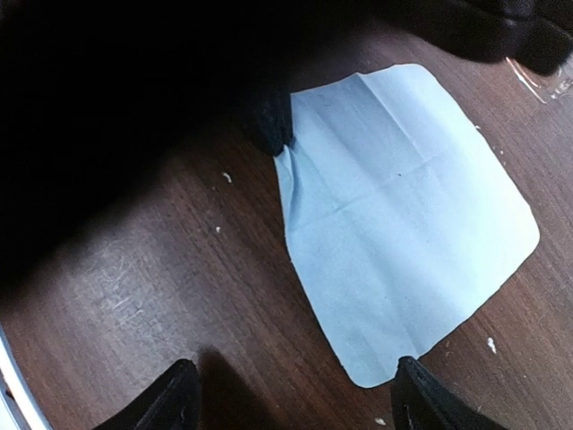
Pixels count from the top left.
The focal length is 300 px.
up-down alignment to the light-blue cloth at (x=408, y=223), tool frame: Up: 0.031 meters
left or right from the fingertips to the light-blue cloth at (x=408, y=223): Right
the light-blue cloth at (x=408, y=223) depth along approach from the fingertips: 0.054 meters
